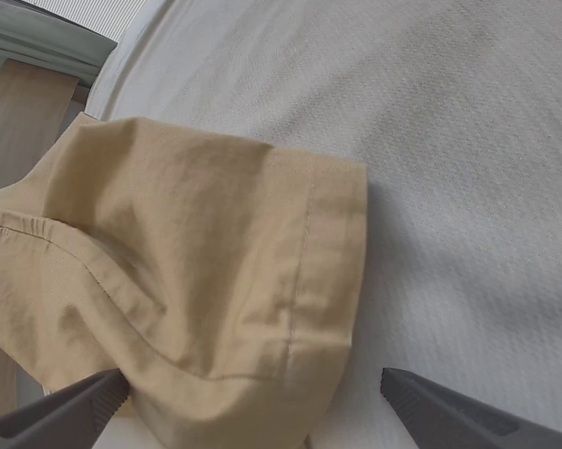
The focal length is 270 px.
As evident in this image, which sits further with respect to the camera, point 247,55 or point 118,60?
point 118,60

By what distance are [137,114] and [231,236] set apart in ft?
1.14

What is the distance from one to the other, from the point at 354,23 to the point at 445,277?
0.13 m

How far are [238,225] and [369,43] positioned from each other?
0.359ft

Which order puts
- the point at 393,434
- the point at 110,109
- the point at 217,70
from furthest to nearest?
the point at 110,109 > the point at 217,70 > the point at 393,434

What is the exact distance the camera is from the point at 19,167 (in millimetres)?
746

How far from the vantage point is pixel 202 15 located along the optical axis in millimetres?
280

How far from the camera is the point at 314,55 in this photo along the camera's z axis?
0.463ft

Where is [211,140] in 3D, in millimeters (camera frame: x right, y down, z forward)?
(-28, -35, 108)

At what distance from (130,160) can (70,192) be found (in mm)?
52

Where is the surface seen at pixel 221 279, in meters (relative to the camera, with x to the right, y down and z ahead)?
(-0.022, 0.021, 0.100)

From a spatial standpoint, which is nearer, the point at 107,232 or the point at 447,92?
the point at 447,92

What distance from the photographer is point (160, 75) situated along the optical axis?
319 millimetres

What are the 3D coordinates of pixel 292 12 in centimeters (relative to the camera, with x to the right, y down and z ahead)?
(1.1, -14.7, 16.3)

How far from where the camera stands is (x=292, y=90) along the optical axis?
14.7 cm

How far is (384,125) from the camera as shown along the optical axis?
0.352ft

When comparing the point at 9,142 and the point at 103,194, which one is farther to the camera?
the point at 9,142

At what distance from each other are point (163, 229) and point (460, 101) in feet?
0.41

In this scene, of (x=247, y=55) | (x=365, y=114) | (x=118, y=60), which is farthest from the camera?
(x=118, y=60)

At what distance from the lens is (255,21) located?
0.19 metres

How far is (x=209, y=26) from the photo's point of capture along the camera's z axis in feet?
0.83

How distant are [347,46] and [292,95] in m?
0.04

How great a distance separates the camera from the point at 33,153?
0.80 metres
